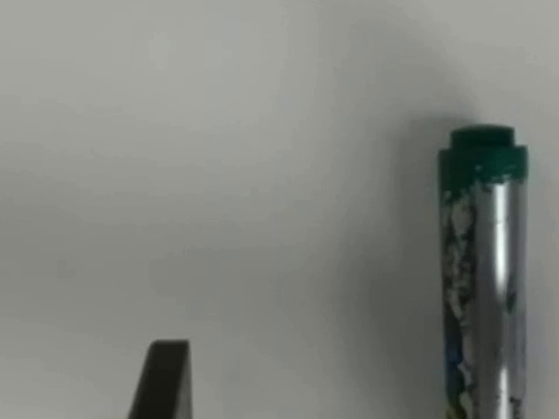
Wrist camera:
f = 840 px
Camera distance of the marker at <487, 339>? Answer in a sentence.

It's 188 mm away.

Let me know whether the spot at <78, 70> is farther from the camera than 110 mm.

yes

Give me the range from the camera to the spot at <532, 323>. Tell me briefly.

Around 205 mm.

